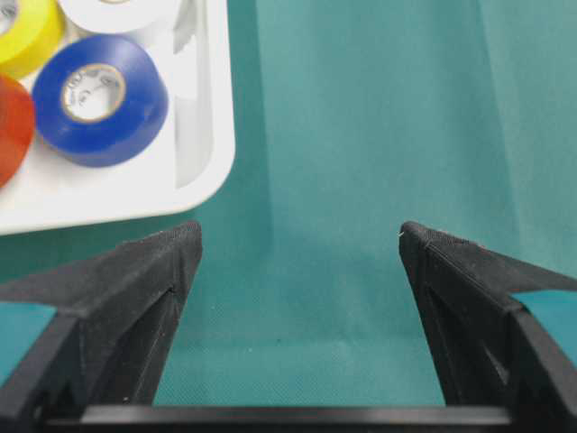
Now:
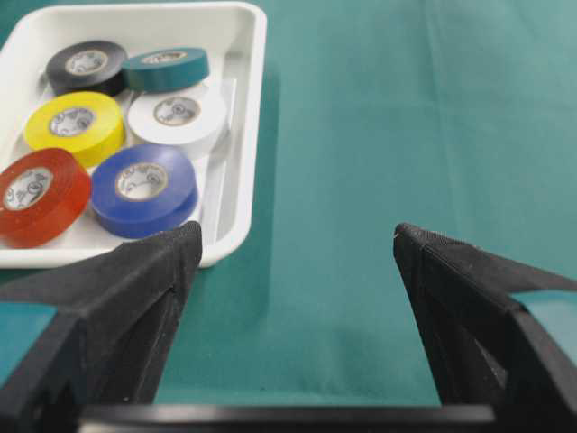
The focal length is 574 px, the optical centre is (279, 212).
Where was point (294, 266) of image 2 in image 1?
[298, 180]
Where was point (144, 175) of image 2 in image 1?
[96, 79]
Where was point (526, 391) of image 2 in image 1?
on the gripper
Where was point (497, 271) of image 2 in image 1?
on the gripper
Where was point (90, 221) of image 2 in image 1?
[44, 150]
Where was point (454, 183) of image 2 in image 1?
[490, 34]
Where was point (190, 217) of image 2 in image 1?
[164, 128]
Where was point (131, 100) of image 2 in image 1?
out of view
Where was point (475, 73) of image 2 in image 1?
out of view
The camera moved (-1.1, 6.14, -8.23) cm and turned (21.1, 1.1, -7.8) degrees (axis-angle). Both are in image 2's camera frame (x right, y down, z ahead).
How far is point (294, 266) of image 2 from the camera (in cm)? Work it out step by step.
Same point in image 1: (298, 180)
Lens distortion: small
With the camera's turn undone = (298, 180) rotated by (-21.1, -1.1, 7.8) degrees = (277, 399)
Shift in y = 399 − 266 = 133 px
Pixels from centre = 399 − 212 = 187 px
Depth = (focal length × move down − pixels from centre × move ahead) / shift = (574 × 6.14 − 187 × (-8.23)) / 133 = (3524.36 − (-1539.01)) / 133 = 5063.37 / 133 = 38.1 cm
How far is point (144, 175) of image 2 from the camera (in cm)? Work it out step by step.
Same point in image 1: (96, 79)
Lens distortion: small
With the camera's turn undone = (96, 79) rotated by (-21.1, -1.1, 7.8) degrees = (93, 268)
Shift in y = 268 − 175 = 93 px
Pixels from centre = 268 − 212 = 56 px
Depth = (focal length × move down − pixels from centre × move ahead) / shift = (574 × 6.14 − 56 × (-8.23)) / 93 = (3524.36 − (-460.88)) / 93 = 3985.24 / 93 = 42.9 cm
